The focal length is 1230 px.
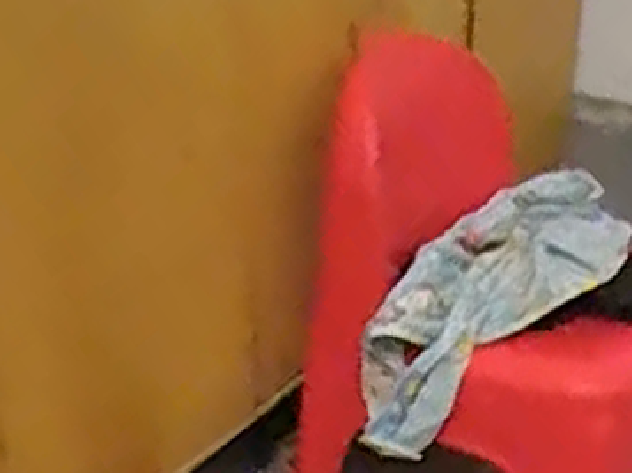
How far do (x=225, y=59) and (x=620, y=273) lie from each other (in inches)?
18.40

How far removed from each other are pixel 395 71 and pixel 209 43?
215 millimetres

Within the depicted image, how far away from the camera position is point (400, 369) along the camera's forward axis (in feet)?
4.061

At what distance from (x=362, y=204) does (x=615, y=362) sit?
30.1 cm

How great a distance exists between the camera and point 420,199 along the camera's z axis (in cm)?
132.5

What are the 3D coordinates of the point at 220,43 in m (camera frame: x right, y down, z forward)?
(-0.100, -0.201, 1.292)

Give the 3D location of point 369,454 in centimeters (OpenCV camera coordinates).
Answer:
(5.6, 22.8, 128.3)

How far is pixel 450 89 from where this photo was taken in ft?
4.116

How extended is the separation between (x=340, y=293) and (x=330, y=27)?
11.61 inches

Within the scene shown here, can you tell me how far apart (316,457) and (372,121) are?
371 mm

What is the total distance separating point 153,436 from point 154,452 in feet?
0.057

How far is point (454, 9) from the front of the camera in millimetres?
1553

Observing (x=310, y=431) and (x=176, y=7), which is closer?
(x=176, y=7)

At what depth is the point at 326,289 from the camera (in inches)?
52.34

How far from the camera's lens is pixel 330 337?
135.1 centimetres

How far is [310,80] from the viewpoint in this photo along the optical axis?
141.6 centimetres

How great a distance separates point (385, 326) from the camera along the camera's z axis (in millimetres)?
1205

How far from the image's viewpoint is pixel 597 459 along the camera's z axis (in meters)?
1.248

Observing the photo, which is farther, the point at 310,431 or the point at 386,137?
the point at 310,431

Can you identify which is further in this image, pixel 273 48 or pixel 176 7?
pixel 273 48

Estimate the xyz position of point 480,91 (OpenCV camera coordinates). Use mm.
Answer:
(169, -150, 1300)
